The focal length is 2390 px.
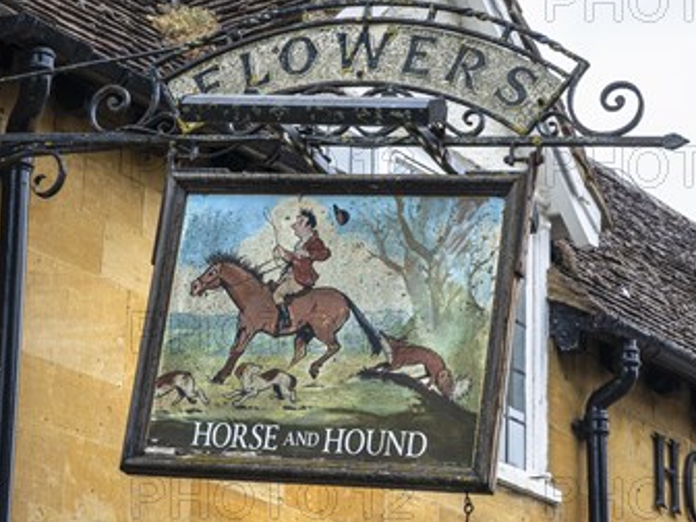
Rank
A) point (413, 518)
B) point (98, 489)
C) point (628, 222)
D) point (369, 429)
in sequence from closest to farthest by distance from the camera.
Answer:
point (369, 429)
point (98, 489)
point (413, 518)
point (628, 222)

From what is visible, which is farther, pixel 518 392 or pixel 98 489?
pixel 518 392

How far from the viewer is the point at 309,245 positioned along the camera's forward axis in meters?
10.6

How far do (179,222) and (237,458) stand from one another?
113 cm

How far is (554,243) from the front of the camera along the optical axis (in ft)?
54.5

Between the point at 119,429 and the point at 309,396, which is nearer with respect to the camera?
the point at 309,396

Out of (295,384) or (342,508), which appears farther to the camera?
(342,508)

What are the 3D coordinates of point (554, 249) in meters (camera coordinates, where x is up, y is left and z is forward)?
(0.08, -1.44, 16.70)

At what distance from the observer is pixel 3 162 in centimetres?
1078

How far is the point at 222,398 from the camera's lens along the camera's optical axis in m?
10.3

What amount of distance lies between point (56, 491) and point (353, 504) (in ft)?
8.17

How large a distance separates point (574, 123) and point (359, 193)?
998mm

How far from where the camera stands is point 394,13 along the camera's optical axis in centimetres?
1413

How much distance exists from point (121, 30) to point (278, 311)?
3.59 m

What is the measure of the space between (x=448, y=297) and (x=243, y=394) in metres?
0.99

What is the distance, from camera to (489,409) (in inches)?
397

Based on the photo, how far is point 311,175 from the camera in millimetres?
10651

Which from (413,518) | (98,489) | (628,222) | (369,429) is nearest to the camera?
(369,429)

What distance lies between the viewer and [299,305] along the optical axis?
10.5 metres

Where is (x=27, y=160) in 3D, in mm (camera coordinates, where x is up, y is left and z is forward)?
(494, 1575, 11766)

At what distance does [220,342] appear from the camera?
408 inches

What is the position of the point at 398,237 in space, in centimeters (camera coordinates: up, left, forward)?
(10, -22, 1045)

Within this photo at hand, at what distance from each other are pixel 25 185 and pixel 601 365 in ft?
19.5
